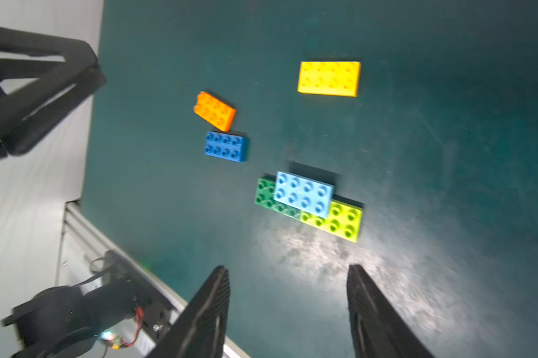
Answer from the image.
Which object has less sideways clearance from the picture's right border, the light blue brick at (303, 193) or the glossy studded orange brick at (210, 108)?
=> The light blue brick.
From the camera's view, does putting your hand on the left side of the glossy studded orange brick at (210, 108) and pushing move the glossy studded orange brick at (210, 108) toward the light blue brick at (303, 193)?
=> Yes.
